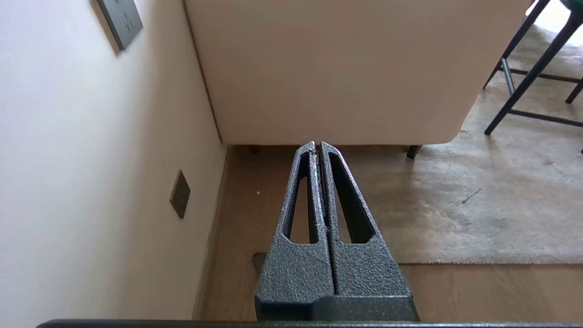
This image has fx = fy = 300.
Find the depth of the point at (567, 183).
A: 514.4 cm
B: 112.9 cm
C: 241.0 cm

B

Assess if the point at (395, 25) is at a larger distance from the camera than the point at (230, 102).
A: Yes
B: No

B

Tell me the distance between the camera and the point at (88, 171).
A: 158.0 cm
B: 37.1 cm
C: 76.5 cm

B

Please tell me the depth of the point at (400, 201) as seen from the camera.
A: 163.2 cm
B: 108.5 cm

B

Answer this for the image: the point at (436, 201) closer to the camera than the point at (488, 72)?
A: Yes
B: No

B

